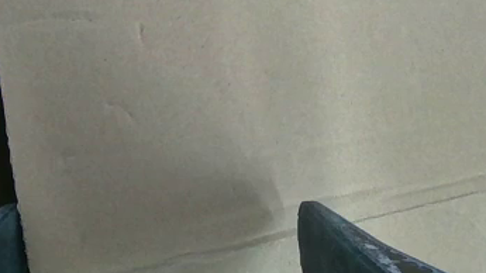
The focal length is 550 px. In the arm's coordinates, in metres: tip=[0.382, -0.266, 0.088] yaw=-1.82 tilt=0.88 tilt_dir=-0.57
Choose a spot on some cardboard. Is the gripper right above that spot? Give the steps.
Cardboard: at (264, 11)
Where the gripper would land: (156, 214)
Error right in the picture ≈ 0.034 m
Error up in the picture ≈ 0.056 m
Picture right, in the arm's axes = (cos(yaw), sin(yaw)) = (cos(-1.82), sin(-1.82)) = (-0.247, -0.969)
Picture up, in the arm's axes = (-sin(yaw), cos(yaw)) = (0.969, -0.247)
Move = error right × picture right + error up × picture up = 0.034 × (-0.247, -0.969) + 0.056 × (0.969, -0.247) = (0.046, -0.047) m
Target = tip + move = (0.382, -0.266) + (0.046, -0.047) = (0.428, -0.313) m
Distance to move = √(0.046² + (-0.047)²) = 0.066 m
Lined up (within 0.02 m)? 0.066 ≥ 0.02, so no
